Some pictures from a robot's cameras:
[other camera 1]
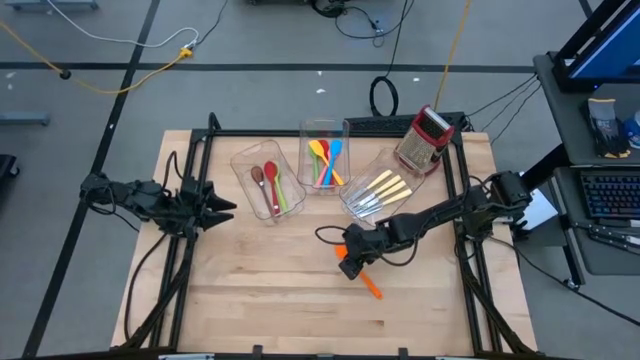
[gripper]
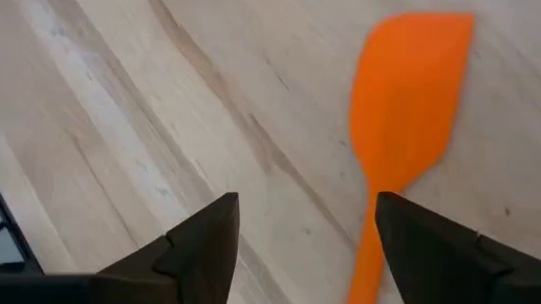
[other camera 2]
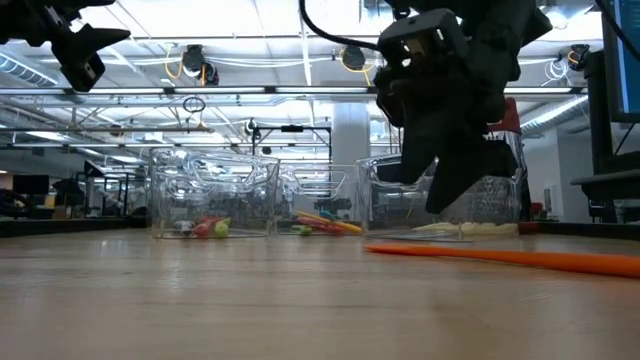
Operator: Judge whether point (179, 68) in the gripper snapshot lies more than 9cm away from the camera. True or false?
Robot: true
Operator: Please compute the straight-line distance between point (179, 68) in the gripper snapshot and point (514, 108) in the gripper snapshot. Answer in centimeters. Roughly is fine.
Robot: ~15cm
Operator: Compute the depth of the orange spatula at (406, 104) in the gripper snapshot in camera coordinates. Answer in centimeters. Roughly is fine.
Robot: ~13cm
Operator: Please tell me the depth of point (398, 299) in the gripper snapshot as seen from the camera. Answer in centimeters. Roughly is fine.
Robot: ~14cm
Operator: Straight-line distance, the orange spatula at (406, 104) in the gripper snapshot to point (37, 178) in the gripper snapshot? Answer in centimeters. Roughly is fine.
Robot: ~27cm
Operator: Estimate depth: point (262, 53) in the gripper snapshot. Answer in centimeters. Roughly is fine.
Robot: ~16cm
